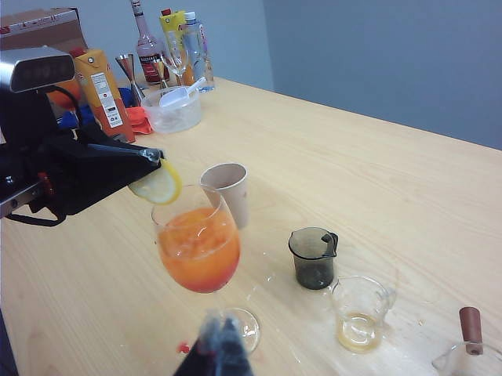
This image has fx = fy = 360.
Query: How far do I shift left or right to line up with the brown handle seen at (469,313) in millimeters? Roughly is fine. Digits only. Use signs: + is right.
Result: 219
Query: Estimate the straight-line distance from the gripper tips to the lemon slice seen at (159,187). Answer in millimeters. Roughly is fine. Digits only.
Result: 229
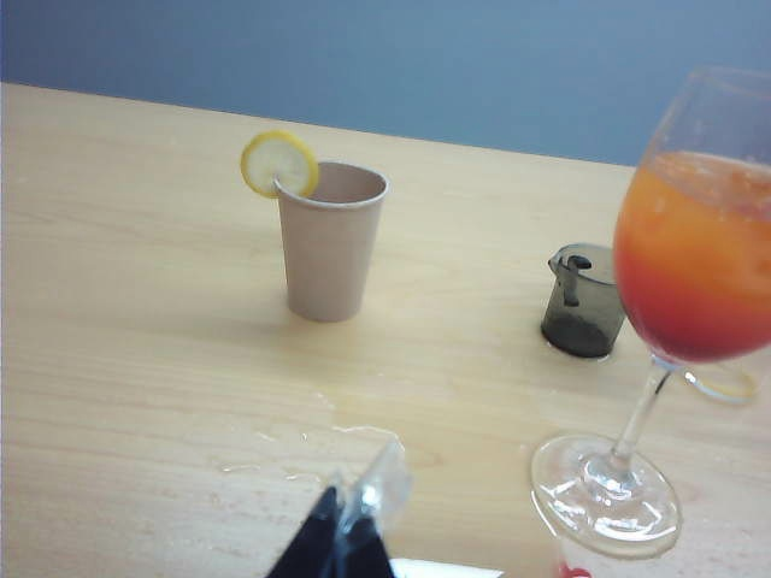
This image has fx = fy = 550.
Query: How far do I shift left or right to line up with the cup seen at (328,228) in millimeters? Roughly is fine. Digits only. Use signs: + is right.
Result: -33
Query: Estimate the straight-line distance from the gripper tips to the lemon slice seen at (277,155). Answer in millimeters. Roughly is fine. Digits only.
Result: 283
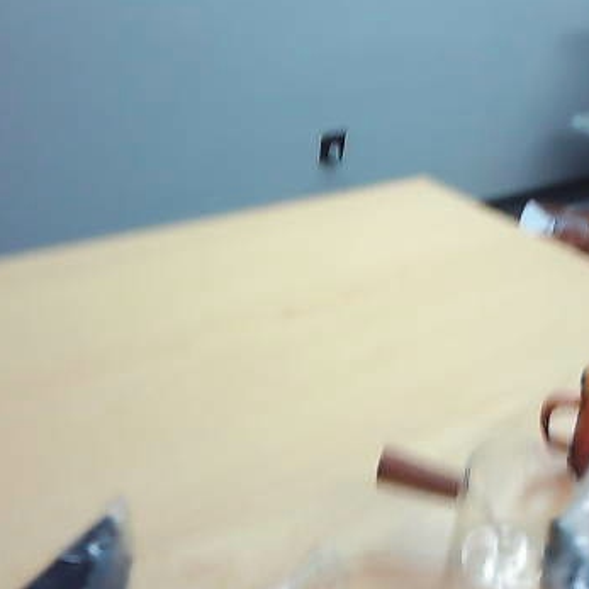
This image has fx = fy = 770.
Query: How far do I shift left or right to line up with the brown handle seen at (399,467) in millimeters? Roughly is fine. Digits only. Positive means right.
Result: 4
